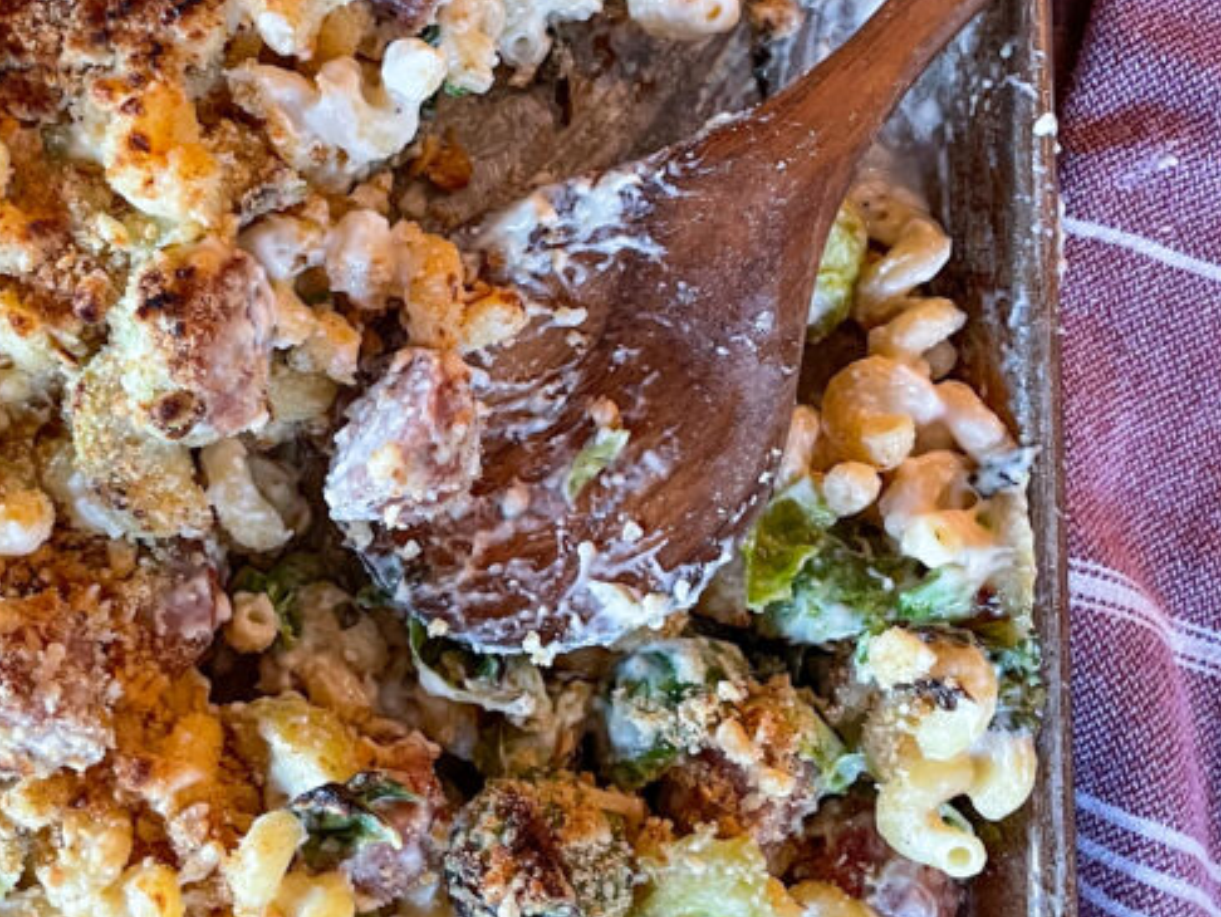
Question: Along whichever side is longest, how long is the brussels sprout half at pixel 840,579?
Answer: 4.1 cm

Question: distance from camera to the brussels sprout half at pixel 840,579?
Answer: 45.6 cm

